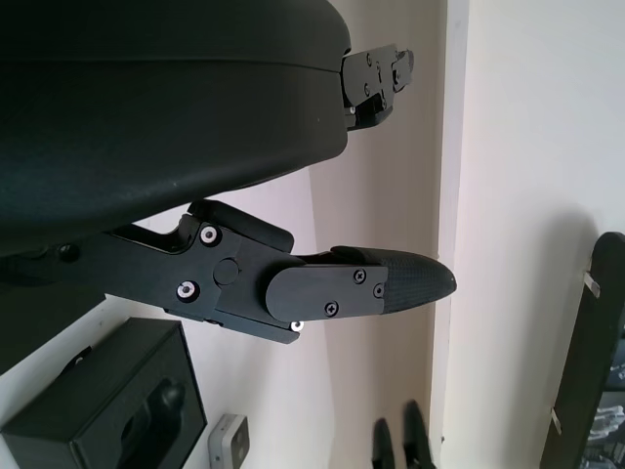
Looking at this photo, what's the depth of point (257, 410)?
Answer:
Its depth is about 408 mm.
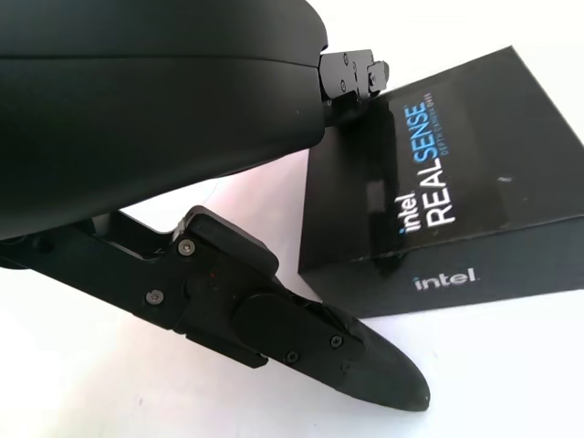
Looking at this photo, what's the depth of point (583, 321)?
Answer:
Its depth is about 107 mm.
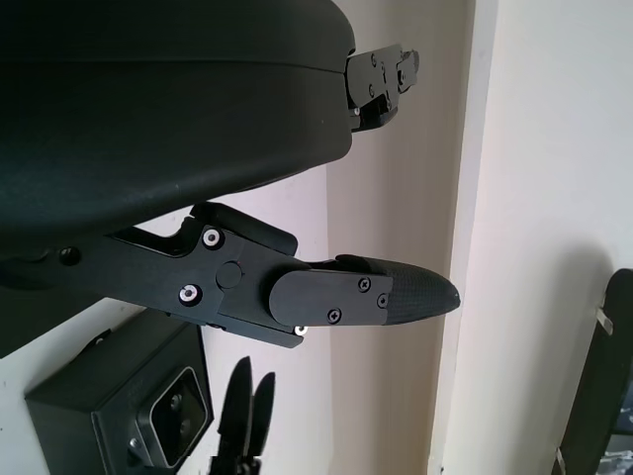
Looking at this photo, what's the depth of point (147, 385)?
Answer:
Its depth is about 182 mm.
